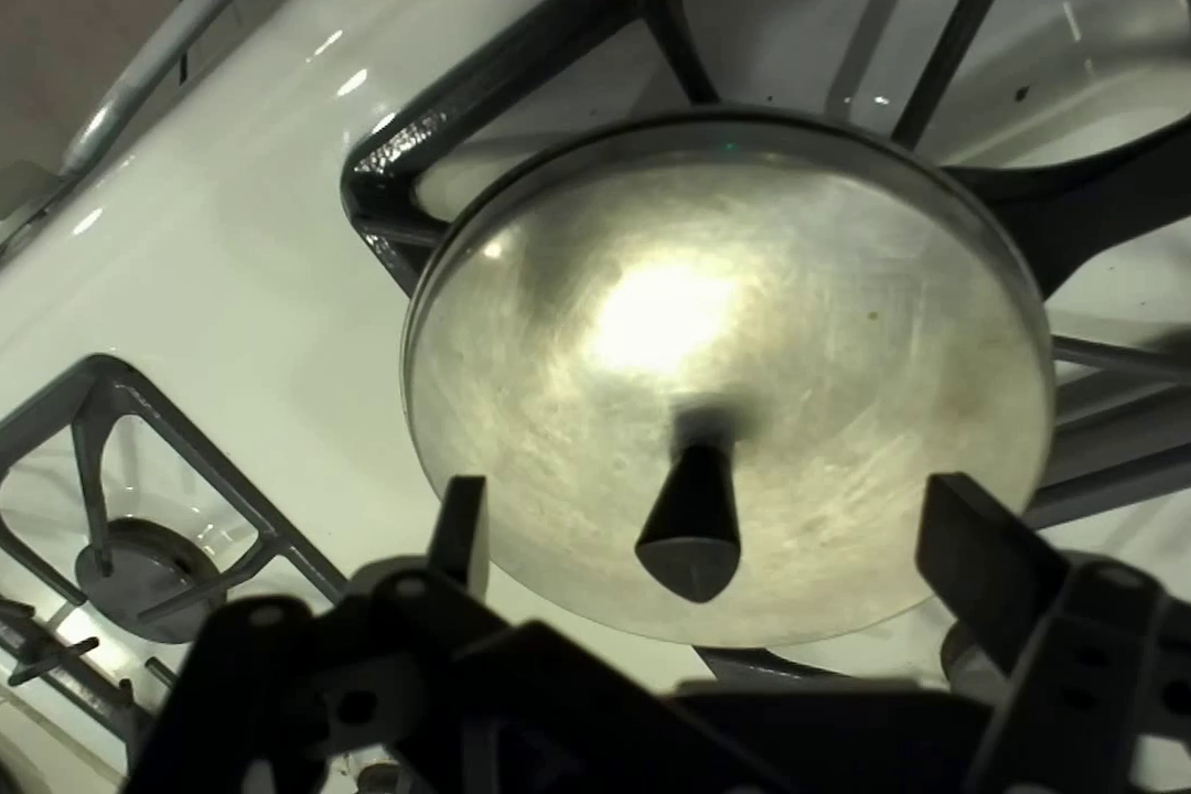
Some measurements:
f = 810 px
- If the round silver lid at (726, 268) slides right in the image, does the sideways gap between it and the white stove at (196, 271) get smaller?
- No.
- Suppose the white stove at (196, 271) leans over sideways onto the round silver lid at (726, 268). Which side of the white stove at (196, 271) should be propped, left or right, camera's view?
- Right.
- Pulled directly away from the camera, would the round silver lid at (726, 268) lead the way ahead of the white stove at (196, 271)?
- No.
